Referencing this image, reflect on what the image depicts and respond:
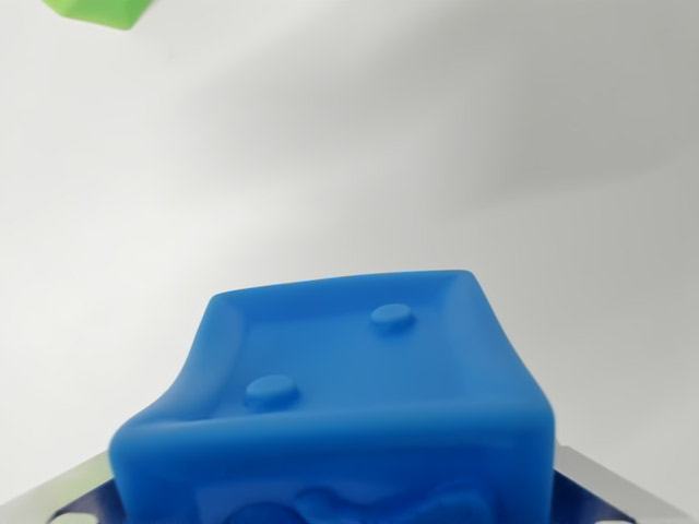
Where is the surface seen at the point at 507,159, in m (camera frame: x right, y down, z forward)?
(0.061, -0.042, 0.225)

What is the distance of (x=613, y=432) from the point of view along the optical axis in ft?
0.86

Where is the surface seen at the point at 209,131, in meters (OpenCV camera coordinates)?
(-0.060, -0.053, 0.223)

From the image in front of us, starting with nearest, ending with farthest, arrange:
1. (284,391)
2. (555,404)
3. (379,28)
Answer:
(284,391), (379,28), (555,404)

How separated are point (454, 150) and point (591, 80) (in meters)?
0.06

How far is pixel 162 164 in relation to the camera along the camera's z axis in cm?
22.6

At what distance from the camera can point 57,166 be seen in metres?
0.23

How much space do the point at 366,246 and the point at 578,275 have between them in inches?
3.64

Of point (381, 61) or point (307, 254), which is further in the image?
point (307, 254)

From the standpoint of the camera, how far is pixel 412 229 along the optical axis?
234 mm

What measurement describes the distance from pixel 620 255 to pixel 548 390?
0.07 m

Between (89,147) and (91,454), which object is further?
(91,454)

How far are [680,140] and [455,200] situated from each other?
0.09 meters

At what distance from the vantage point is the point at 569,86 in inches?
8.53

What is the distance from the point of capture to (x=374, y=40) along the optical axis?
0.696 ft

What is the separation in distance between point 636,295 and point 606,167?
0.193 ft

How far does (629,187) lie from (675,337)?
0.07 metres

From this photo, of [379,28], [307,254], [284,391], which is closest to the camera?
[284,391]

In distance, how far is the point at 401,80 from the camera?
216 mm

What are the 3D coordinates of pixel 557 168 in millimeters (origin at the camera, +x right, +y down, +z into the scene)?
(81, -39, 226)

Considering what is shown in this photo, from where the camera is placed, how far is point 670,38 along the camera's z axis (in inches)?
8.30

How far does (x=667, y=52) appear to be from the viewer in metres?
0.21

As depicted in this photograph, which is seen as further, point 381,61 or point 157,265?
point 157,265
